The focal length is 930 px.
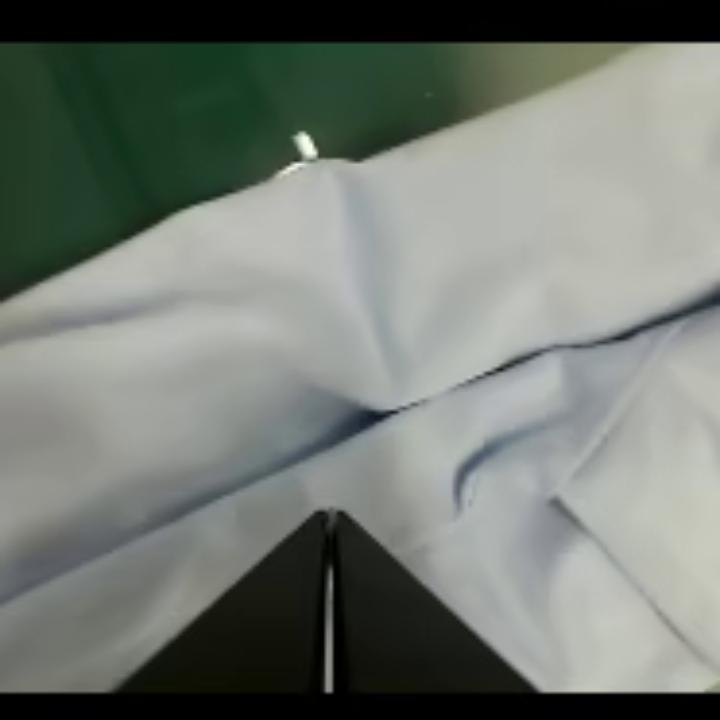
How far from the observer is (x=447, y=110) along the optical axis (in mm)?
246

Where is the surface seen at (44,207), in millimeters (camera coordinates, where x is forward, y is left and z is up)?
(179, 61, 30)

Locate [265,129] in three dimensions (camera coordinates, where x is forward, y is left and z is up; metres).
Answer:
(0.211, 0.021, 0.052)

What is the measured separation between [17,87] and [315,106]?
2.76 inches

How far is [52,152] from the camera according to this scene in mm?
181

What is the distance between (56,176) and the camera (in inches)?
7.12

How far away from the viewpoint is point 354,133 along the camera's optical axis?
227 millimetres

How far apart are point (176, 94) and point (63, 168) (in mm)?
31

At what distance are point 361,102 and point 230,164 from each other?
0.139ft

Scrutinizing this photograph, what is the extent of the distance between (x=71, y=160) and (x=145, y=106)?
0.83 inches

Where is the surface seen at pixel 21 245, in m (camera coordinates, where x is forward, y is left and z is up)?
(0.176, 0.065, 0.022)

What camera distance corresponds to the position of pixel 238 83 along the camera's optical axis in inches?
8.17

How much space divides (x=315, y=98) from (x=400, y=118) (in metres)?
0.026

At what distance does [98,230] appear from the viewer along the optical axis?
18.5cm

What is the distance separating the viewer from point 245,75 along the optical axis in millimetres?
209

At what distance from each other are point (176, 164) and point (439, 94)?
8.1cm

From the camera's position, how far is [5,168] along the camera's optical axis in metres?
0.175

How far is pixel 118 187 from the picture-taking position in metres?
0.188
